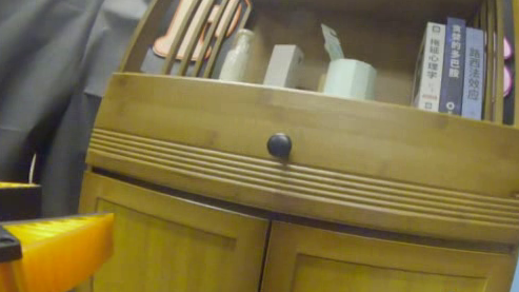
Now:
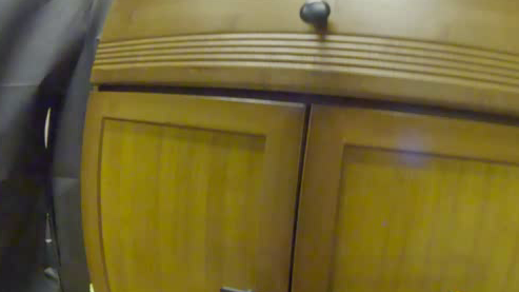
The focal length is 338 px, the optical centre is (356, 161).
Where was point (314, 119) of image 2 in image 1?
[274, 232]
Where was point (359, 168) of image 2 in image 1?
[308, 271]
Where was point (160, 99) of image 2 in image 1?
[150, 195]
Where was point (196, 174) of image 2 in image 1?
[179, 261]
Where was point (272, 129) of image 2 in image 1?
[241, 234]
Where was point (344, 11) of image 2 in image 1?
[304, 143]
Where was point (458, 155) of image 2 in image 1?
[385, 266]
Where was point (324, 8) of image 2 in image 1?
[287, 142]
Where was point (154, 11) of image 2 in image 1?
[144, 109]
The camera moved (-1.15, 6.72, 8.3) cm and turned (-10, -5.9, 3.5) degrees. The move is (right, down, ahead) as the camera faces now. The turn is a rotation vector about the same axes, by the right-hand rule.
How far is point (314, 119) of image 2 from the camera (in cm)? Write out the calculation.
Match in image 1: (274, 232)
Lens distortion: too large to triangulate
Estimated depth ≈ 28.1 cm
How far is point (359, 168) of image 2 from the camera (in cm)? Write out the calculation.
Match in image 1: (308, 271)
Lens distortion: too large to triangulate
Estimated depth ≈ 28.1 cm
